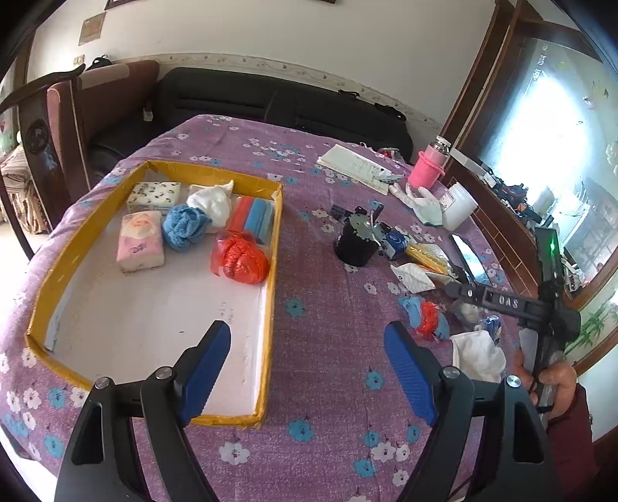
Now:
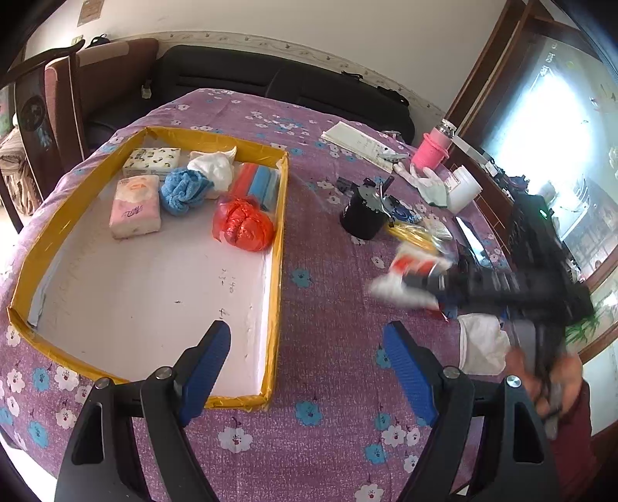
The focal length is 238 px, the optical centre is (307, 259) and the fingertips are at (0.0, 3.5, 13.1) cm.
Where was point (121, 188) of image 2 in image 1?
[126, 224]
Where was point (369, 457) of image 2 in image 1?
[359, 471]
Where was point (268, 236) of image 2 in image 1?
[262, 270]
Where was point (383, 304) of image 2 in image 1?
[374, 329]
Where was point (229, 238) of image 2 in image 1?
[227, 273]
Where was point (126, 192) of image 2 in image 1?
[131, 228]
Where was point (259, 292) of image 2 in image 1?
[255, 322]
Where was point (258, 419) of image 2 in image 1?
[254, 436]
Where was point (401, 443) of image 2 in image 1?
[390, 458]
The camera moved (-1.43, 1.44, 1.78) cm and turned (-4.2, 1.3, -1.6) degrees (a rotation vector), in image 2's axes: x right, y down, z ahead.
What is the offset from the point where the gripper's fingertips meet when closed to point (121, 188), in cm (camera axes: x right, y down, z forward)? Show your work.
Match in image 1: (126, 224)
Lens distortion: too large to triangulate
Depth ≈ 19.2 cm
Right of the camera ≈ -20.3 cm
Down from the camera ≈ -7.8 cm
From the fingertips = (right, down, depth) - fingertips = (-20.3, -7.8, 19.2) - (0.0, 3.5, 13.1) = (-20.3, -11.3, 6.1) cm
Between the fingers? no
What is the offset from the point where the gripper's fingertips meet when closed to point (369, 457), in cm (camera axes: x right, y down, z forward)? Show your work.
Match in image 1: (359, 471)
Lens distortion: too large to triangulate
Depth ≈ 14.1 cm
Right of the camera ≈ 5.2 cm
Down from the camera ≈ 16.4 cm
From the fingertips = (right, down, depth) - fingertips = (5.2, 16.4, 14.1) - (0.0, 3.5, 13.1) = (5.2, 12.9, 1.0) cm
Between the fingers? no
